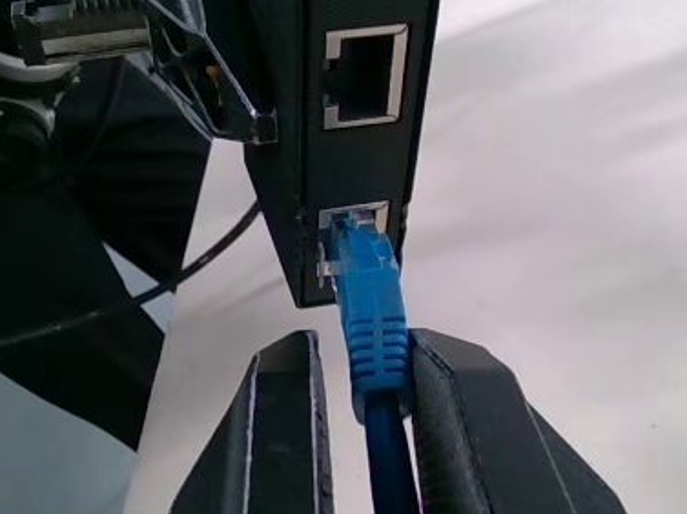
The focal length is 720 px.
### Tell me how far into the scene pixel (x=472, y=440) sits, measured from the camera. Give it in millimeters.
69 millimeters

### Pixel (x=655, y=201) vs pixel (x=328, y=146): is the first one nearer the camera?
no

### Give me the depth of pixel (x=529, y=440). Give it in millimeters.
70 millimeters

